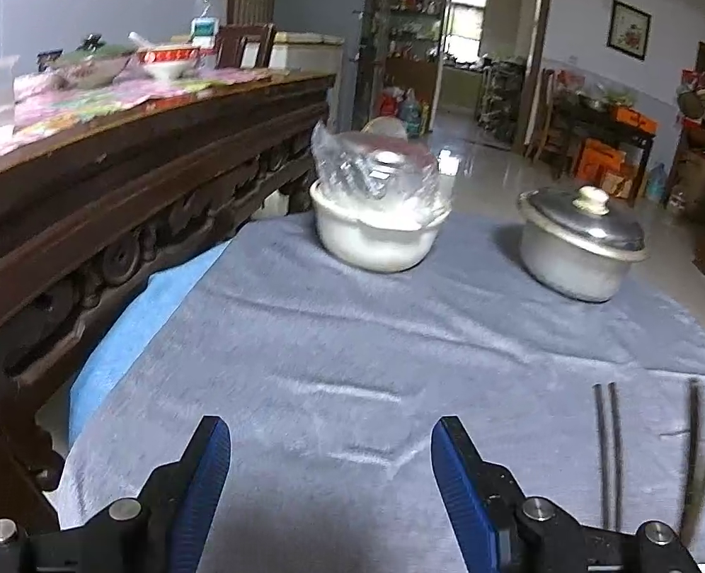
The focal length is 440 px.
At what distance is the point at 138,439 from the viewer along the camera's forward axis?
29.2 centimetres

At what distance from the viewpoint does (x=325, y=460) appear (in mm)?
308

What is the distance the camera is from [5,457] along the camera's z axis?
266 mm

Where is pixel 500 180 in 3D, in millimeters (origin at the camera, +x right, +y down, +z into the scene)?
(1161, -834, 3215)

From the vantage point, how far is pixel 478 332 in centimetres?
47.1

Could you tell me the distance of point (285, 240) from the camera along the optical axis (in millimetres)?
597

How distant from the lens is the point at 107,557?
5.5cm

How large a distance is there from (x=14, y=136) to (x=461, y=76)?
499.4 centimetres

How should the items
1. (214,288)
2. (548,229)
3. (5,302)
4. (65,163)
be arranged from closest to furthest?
1. (5,302)
2. (65,163)
3. (214,288)
4. (548,229)

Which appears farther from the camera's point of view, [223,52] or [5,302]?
[223,52]

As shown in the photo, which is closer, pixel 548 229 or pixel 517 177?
pixel 548 229

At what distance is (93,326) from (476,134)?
15.571 ft

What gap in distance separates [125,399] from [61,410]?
11.1 cm

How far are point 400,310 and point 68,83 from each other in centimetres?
72.4

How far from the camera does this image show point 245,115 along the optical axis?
0.591 meters

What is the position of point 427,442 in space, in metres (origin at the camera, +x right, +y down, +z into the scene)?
(0.063, 0.126, 0.335)

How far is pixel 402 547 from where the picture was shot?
0.253 m

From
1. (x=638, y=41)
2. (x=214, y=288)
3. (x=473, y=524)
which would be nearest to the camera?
(x=473, y=524)

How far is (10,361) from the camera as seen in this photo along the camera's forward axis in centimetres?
27.8

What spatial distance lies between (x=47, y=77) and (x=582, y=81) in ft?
15.378

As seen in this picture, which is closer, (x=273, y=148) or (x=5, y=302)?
(x=5, y=302)

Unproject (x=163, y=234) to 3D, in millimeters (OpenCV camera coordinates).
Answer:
(-228, -65, 492)

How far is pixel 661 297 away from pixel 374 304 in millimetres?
537
